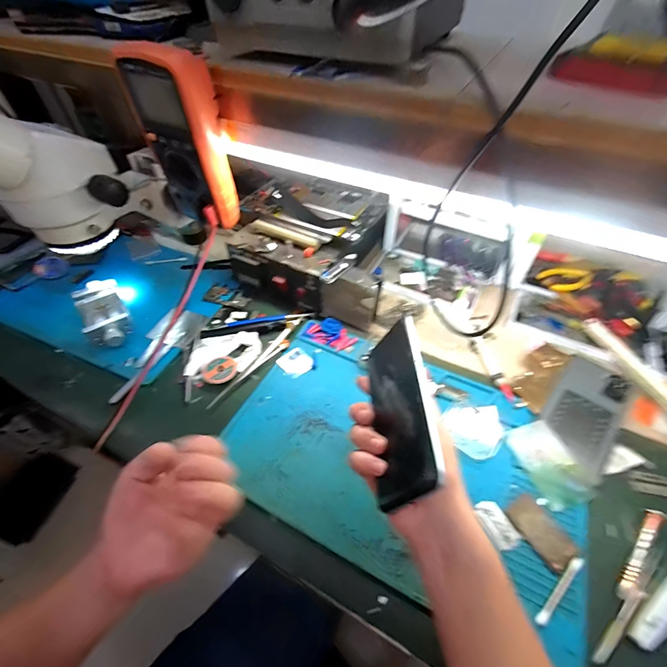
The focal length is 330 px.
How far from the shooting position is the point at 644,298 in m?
0.49

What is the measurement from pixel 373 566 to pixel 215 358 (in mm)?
309

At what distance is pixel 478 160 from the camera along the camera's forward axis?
10.10 inches

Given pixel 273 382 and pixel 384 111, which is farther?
pixel 273 382

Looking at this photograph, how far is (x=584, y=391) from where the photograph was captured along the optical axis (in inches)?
16.04

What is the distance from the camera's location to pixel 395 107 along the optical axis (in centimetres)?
26.2

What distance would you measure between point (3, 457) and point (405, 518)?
4.487 ft

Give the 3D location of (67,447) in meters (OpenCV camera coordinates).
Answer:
(-0.928, 0.399, 1.145)

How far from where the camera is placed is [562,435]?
376mm

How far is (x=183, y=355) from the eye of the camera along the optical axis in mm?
459

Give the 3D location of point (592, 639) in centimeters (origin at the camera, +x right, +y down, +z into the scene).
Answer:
(21.2, 25.0, 26.8)

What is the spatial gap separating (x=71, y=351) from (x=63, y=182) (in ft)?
0.76

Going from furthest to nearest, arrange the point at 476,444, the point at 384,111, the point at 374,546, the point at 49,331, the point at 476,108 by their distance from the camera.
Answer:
the point at 49,331 → the point at 476,444 → the point at 374,546 → the point at 384,111 → the point at 476,108

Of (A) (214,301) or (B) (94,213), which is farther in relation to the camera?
(A) (214,301)

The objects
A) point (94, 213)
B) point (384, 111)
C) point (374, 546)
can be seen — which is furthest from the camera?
point (94, 213)

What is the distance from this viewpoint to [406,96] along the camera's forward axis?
25.2cm

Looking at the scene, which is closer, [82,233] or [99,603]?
[99,603]

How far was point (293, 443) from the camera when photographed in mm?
381

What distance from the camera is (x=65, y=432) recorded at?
1.14 metres

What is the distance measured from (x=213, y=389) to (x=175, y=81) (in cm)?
33.1

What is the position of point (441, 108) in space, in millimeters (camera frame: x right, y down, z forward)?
(81, -170, 248)

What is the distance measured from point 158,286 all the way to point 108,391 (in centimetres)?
20.5

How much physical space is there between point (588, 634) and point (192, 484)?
1.120 feet
